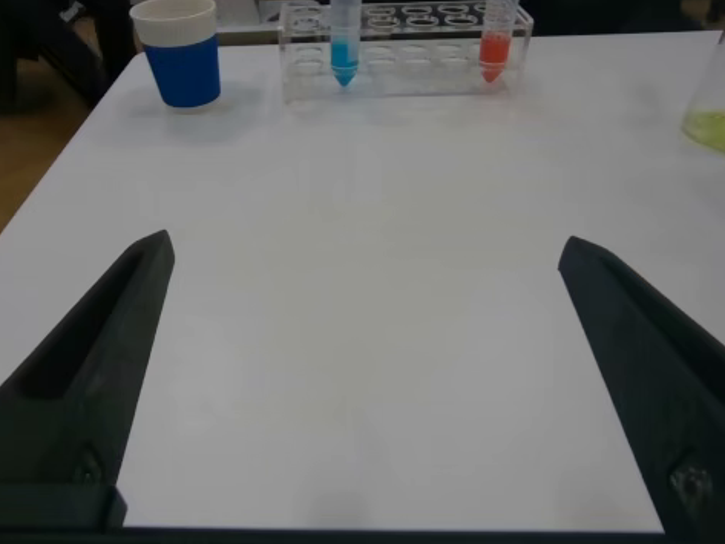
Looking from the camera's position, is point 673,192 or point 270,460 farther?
point 673,192

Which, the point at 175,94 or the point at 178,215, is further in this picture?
the point at 175,94

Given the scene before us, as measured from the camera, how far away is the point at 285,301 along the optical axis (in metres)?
0.305

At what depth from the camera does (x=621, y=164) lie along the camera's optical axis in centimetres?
42.2

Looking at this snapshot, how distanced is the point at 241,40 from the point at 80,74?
66.1 cm

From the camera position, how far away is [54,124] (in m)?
1.957

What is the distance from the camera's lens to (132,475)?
0.734ft

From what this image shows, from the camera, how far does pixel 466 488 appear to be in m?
0.227

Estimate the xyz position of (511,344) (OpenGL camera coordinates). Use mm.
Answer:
(83, -41, -287)

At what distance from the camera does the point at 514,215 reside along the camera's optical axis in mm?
372

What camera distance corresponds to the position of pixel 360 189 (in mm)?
391

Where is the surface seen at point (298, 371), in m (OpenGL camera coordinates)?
(-0.035, -0.054, -0.268)

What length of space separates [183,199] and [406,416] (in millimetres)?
241

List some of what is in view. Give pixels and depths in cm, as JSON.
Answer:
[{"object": "blue tube", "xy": [342, 32], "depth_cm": 46.0}]

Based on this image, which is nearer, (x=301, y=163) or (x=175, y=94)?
(x=301, y=163)

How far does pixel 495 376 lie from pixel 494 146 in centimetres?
24.1

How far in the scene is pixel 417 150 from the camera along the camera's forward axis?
0.433 meters
